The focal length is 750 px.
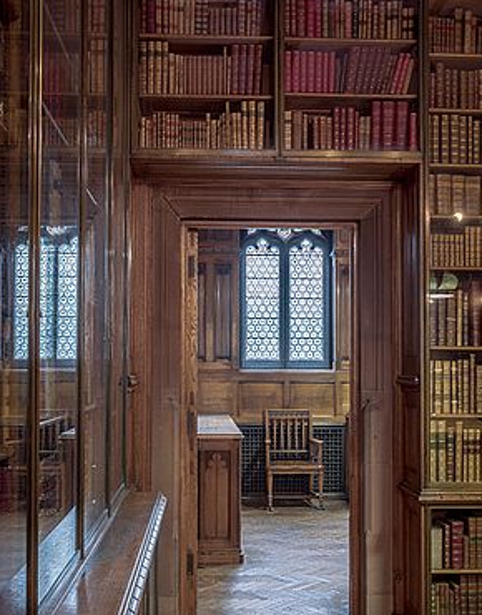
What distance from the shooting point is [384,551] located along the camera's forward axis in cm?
408

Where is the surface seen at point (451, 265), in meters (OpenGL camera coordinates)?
(1.10, 0.22, -3.87)

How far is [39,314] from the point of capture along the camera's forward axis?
5.32ft

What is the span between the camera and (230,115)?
152 inches

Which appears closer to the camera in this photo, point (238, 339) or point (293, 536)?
point (293, 536)

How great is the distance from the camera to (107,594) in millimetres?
1736

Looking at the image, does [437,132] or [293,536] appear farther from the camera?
[293,536]

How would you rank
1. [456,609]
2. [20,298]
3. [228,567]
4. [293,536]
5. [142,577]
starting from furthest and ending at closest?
[293,536], [228,567], [456,609], [142,577], [20,298]

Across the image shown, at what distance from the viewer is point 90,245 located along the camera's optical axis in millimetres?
2344

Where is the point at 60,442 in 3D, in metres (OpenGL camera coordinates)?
(-0.44, -0.33, -1.85)

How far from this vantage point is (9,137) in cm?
147

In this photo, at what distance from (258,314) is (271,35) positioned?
214 inches

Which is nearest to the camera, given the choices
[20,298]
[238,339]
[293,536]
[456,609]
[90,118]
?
[20,298]

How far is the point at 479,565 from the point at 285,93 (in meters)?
2.62

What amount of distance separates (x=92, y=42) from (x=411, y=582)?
3.03m

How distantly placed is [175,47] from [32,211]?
2655 millimetres

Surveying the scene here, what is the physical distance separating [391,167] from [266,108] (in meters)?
0.71

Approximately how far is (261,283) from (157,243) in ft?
16.8

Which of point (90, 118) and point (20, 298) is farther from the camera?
point (90, 118)

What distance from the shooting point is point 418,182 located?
3867mm

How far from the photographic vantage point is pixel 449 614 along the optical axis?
369cm

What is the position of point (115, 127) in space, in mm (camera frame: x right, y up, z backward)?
(-514, 741, -3191)

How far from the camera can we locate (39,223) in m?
1.66
